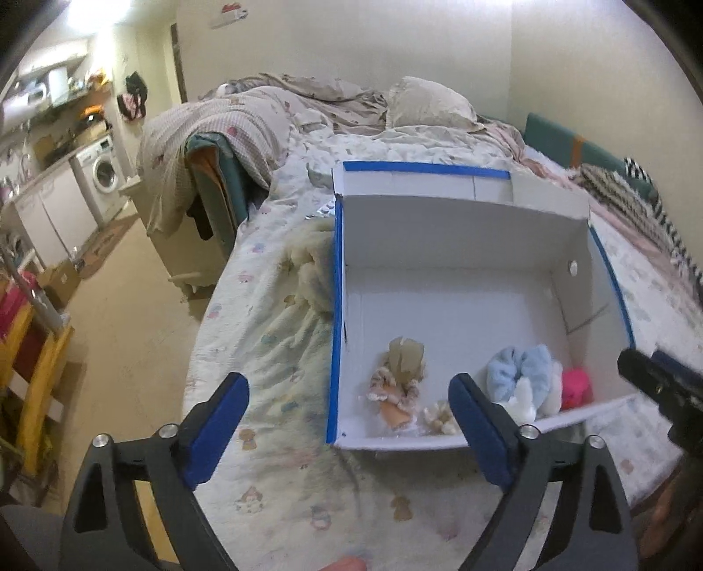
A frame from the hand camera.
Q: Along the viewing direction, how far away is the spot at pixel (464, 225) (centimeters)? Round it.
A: 28
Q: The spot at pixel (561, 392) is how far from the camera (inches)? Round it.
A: 8
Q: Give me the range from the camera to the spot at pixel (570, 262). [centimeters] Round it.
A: 30
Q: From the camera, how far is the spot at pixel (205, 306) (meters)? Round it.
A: 1.03
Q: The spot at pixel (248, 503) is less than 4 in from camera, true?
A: No.
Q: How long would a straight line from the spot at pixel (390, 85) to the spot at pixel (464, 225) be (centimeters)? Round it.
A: 153
